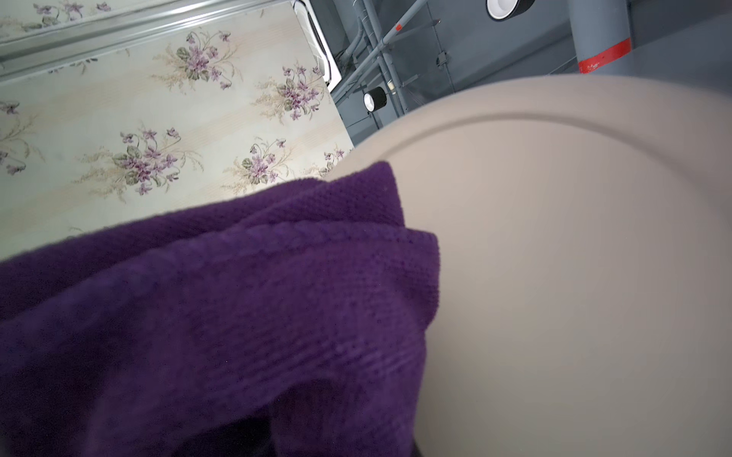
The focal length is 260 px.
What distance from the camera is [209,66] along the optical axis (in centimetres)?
56.8

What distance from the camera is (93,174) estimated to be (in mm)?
502

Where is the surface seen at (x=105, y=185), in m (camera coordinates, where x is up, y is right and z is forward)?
(0.075, -0.511, 0.511)

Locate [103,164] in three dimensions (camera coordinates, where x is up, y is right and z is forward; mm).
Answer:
(113, -511, 507)

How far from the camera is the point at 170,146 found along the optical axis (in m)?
0.550

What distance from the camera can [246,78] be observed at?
1.976 ft

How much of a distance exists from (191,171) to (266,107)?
222mm

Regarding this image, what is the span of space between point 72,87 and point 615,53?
1771 millimetres

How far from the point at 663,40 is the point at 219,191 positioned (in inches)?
75.78

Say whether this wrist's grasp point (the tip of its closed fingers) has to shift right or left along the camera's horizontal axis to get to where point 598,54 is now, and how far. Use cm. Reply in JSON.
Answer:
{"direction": "right", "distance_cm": 101.5}

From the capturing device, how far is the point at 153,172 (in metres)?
0.542

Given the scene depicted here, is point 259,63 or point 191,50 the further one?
point 259,63

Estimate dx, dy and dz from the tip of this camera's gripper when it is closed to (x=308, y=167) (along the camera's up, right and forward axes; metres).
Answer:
(0.196, -0.142, 0.591)

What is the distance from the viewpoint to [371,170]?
0.068 metres

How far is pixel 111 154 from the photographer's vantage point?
0.510 meters

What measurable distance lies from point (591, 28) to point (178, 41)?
150.7cm

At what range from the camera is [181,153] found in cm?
56.1

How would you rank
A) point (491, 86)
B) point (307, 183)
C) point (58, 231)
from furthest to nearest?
point (58, 231) → point (491, 86) → point (307, 183)

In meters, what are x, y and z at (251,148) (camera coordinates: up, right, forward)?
(0.174, -0.267, 0.621)

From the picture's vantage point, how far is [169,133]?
54.8cm

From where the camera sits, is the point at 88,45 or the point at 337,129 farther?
the point at 337,129

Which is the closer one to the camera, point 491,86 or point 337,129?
point 491,86

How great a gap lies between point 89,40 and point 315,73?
43.2 cm

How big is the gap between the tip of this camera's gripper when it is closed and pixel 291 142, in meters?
0.645

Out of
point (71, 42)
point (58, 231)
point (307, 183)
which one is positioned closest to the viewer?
point (307, 183)

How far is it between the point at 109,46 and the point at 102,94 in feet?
0.279

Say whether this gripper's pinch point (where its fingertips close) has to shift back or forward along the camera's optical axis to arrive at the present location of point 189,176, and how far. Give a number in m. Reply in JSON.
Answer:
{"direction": "forward", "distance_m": 0.475}
